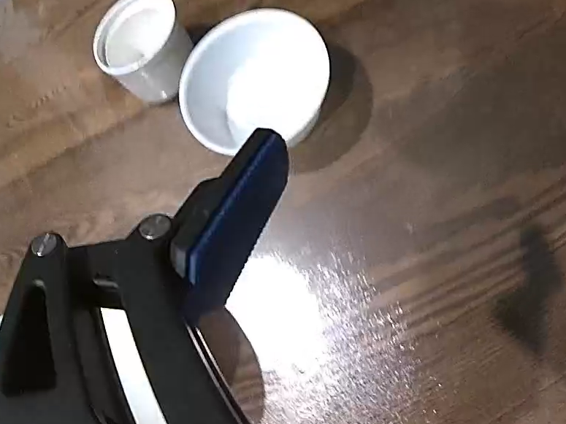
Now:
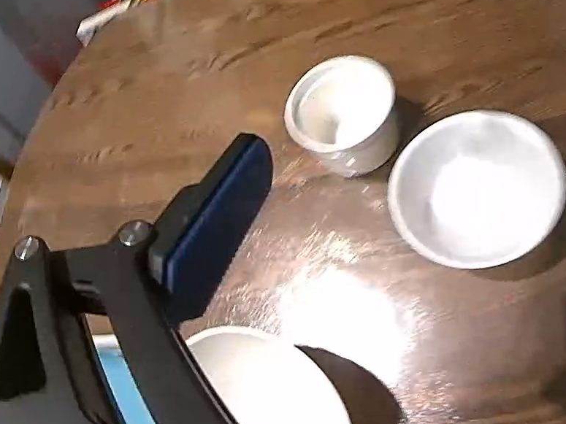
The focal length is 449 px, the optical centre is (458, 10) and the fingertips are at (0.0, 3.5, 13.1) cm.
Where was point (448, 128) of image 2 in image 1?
[225, 32]
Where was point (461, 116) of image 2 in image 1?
[237, 18]
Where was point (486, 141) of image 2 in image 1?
[258, 36]
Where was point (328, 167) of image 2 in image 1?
[138, 97]
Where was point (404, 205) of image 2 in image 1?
[192, 107]
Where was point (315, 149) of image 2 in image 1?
[117, 77]
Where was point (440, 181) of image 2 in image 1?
[229, 86]
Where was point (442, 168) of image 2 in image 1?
[225, 69]
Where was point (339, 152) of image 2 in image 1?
[135, 73]
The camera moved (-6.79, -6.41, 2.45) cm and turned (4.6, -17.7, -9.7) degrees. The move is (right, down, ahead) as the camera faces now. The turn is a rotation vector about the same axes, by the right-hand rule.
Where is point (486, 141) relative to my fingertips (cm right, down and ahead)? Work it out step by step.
Match in image 1: (258, 36)
Lens distortion: significant, but it mostly cancels in the depth
With the camera's turn undone = (258, 36) rotated by (-4.6, 17.7, 9.7) degrees = (403, 49)
Parallax in y = 49 - 141 = -92 px
Pixels from centre = 49 - 10 = 39 px
Depth = (focal length · move down - pixels from centre · move ahead) / parallax = (449 · (-6.41) - 39 · 2.45) / (-92) = (-2878.09 - 95.55) / (-92) = -2973.64 / (-92) = 32.3 cm
Right of the camera ≈ 2.1 cm
Down from the camera ≈ 9.8 cm
Offset = (right, down, depth) - fingertips = (2.1, 9.8, 32.3) - (0.0, 3.5, 13.1) = (2.1, 6.3, 19.2) cm
Would the fingertips close on that exact spot? no
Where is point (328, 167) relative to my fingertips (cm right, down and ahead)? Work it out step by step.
Match in image 1: (138, 97)
Lens distortion: too large to triangulate
Depth ≈ 33.3 cm
Right of the camera ≈ -10.5 cm
Down from the camera ≈ 12.6 cm
Offset = (right, down, depth) - fingertips = (-10.5, 12.6, 33.3) - (0.0, 3.5, 13.1) = (-10.5, 9.1, 20.2) cm
Would the fingertips close on that exact spot? no
